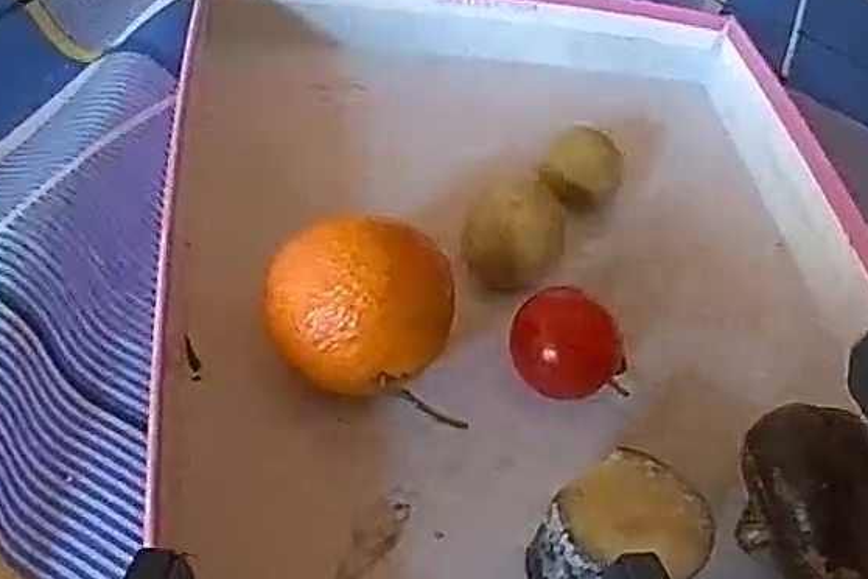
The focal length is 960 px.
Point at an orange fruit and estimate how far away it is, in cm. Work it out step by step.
Pixel: (352, 291)
Edges: (263, 304), (453, 304)
Size in the image = 453 − 263 = 190 px
True size ≈ 4.0 cm
Depth = focal length × true size / size in the image = 960 × 4.0 / 190 = 20.2 cm
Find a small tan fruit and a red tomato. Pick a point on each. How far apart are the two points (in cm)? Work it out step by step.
Small tan fruit: pixel (517, 221), depth ≈ 23.6 cm
Red tomato: pixel (568, 347), depth ≈ 21.3 cm
Offset in the image plane ≈ 3.2 cm
Depth offset = 23.6 − 21.3 = 2.3 cm
Total distance = √(offset in the image plane² + depth offset²) = √(3.2² + 2.3²) = 3.9 cm
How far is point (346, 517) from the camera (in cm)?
19.8
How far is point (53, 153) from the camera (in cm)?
25.0
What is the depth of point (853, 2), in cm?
43.4
